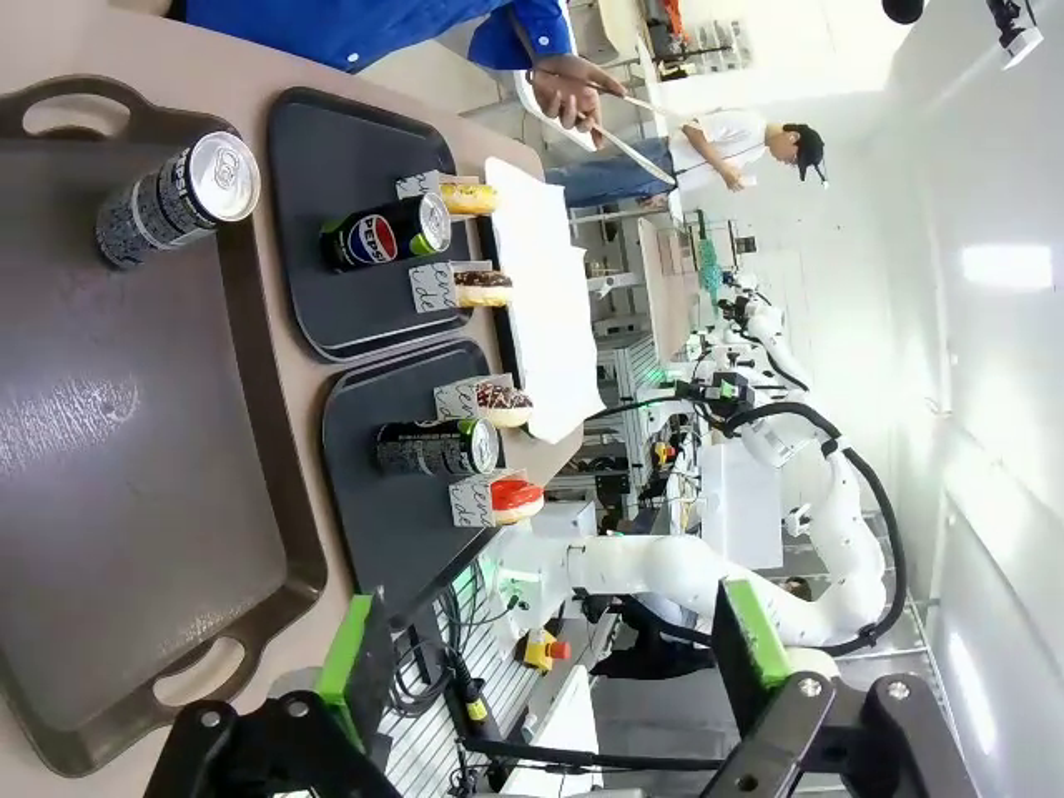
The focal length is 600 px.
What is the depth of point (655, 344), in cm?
269.5
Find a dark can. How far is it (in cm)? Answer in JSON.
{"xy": [459, 448], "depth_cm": 52.7}
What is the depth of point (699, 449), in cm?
300.4
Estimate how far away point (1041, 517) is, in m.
2.285
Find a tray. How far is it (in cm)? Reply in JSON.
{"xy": [160, 536], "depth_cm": 34.3}
